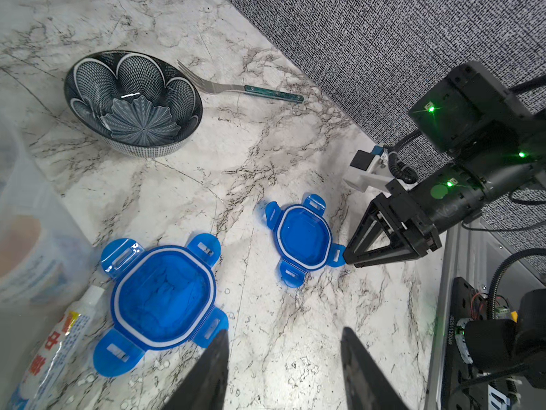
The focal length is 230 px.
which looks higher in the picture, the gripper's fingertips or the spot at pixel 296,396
the gripper's fingertips
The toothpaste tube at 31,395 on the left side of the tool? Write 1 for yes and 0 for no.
1
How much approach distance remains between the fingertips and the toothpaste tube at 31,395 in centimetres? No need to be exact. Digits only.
2
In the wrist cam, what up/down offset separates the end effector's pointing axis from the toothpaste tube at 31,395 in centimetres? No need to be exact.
down 8
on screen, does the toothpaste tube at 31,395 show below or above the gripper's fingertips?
below
